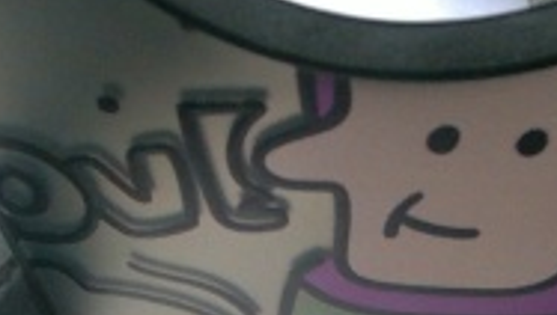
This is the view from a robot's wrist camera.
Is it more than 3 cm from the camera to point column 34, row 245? Yes.
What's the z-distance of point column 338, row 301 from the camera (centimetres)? 6.3 cm.
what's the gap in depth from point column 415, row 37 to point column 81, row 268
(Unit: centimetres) 2.4 cm.
